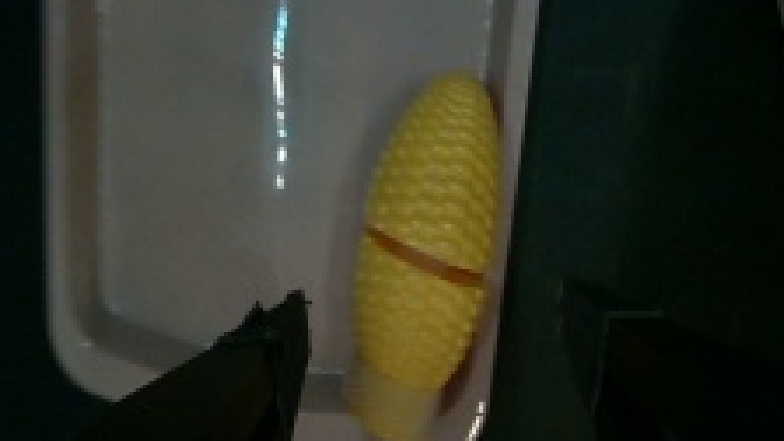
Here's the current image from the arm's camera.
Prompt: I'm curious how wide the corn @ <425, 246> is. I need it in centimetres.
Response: Around 3.4 centimeters.

